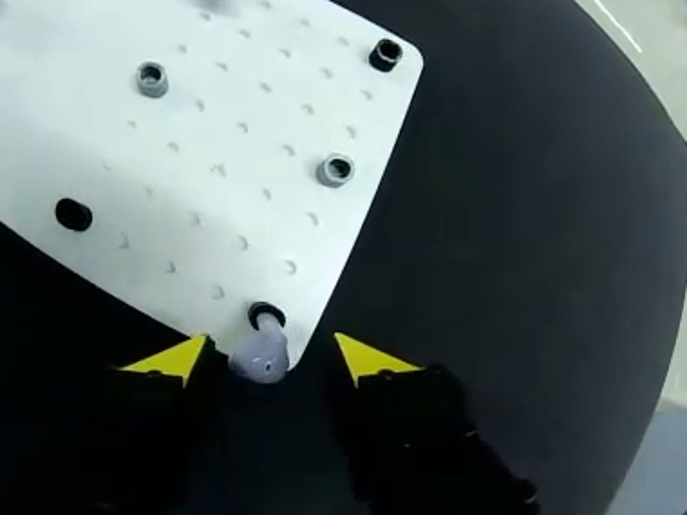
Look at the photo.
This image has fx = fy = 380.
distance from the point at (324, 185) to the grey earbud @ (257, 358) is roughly 7 centimetres
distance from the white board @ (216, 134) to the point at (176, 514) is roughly 17 centimetres
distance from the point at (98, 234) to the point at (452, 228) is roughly 15 centimetres
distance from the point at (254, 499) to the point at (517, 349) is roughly 15 centimetres
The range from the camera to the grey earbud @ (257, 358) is 11 centimetres.
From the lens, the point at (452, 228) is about 18 centimetres away.
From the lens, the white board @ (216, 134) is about 14 centimetres away.
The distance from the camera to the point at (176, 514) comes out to 13 centimetres.
